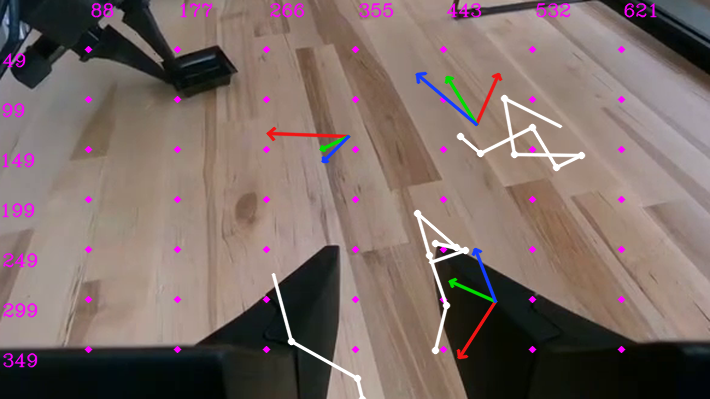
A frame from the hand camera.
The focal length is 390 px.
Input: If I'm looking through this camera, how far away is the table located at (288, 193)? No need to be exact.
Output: 0.30 m
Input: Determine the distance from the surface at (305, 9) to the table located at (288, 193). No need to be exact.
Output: 0.31 m
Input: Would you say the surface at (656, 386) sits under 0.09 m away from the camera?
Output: yes
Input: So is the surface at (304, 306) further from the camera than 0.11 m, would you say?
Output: no
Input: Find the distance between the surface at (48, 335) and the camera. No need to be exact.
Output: 0.24 m
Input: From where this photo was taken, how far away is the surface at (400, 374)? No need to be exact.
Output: 0.22 m
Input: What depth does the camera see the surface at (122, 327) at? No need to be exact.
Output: 0.24 m
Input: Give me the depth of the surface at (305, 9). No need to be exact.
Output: 0.50 m
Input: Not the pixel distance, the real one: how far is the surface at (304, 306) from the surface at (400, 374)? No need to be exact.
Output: 0.17 m
